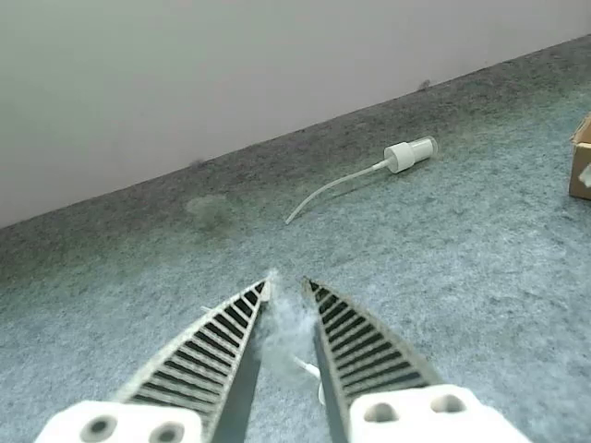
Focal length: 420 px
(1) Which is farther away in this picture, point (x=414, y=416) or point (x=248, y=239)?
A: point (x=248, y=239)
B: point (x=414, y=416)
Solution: A
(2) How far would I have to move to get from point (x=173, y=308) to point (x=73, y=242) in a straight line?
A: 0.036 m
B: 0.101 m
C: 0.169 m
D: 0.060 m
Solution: C
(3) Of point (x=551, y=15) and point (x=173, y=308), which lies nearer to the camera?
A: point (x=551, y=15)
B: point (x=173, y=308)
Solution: B
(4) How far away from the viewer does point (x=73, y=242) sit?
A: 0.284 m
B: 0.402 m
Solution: B
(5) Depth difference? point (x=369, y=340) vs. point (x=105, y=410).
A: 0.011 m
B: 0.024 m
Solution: B
